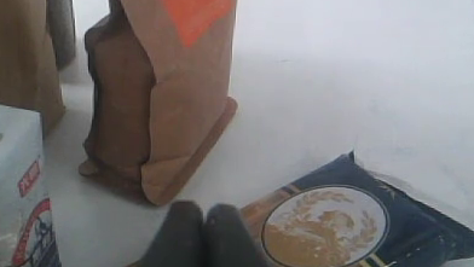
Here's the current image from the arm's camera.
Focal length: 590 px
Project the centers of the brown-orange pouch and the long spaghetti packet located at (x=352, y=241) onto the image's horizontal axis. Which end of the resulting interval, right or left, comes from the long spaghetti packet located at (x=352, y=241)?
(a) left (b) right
(b) right
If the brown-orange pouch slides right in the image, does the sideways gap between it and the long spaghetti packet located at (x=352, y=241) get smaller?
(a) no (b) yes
(b) yes
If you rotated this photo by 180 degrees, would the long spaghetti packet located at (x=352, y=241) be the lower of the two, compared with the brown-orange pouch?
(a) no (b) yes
(a) no
